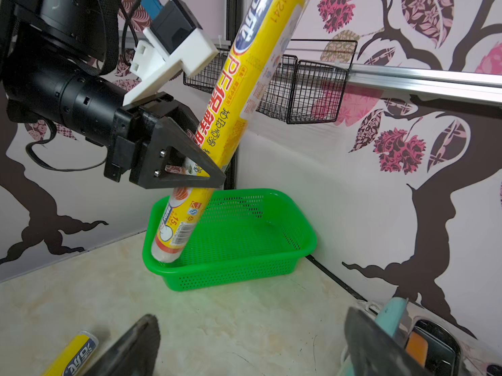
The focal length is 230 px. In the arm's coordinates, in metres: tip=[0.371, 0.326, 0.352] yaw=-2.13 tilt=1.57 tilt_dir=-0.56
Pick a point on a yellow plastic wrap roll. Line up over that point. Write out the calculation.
Yellow plastic wrap roll: pixel (264, 34)
Going straight down, the gripper lands: below the picture
Gap right in the picture ≈ -0.001 m
Gap up in the picture ≈ 0.163 m
Picture right, in the arm's axes = (cos(yaw), sin(yaw)) = (cos(-2.13), sin(-2.13)) = (-0.531, -0.848)
Picture up, in the arm's axes = (-sin(yaw), cos(yaw)) = (0.848, -0.531)
Move = gap right × picture right + gap up × picture up = -0.001 × (-0.531, -0.848) + 0.163 × (0.848, -0.531) = (0.139, -0.086) m
Goal = tip + move = (0.371, 0.326) + (0.139, -0.086) = (0.510, 0.240) m
Distance to move = √(0.139² + (-0.086)²) = 0.163 m
Lined up before moving (within 0.02 m)? 0.163 ≥ 0.02, so no
